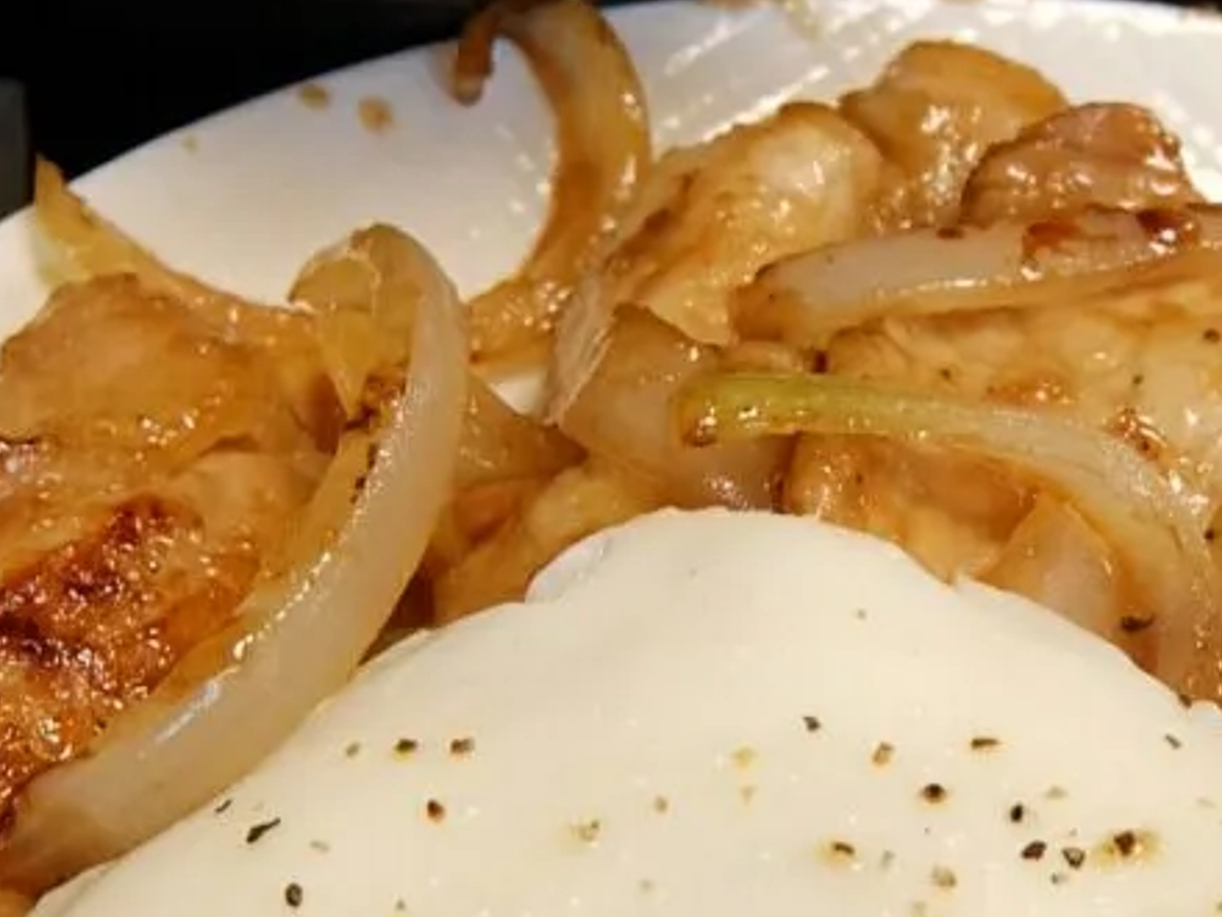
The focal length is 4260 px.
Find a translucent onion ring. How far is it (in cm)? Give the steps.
Pixel: (284, 601)
Edge pixels: (45, 890), (462, 307)
Apparent size = √((462 − 45)² + (890 − 307)²) = 717 px
Physical size ≈ 4.6 cm
Depth = focal length × physical size / apparent size = 4260 × 4.6 / 717 = 27.3 cm
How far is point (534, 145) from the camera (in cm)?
32.4
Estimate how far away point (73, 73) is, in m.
0.346
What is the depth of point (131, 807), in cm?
26.2
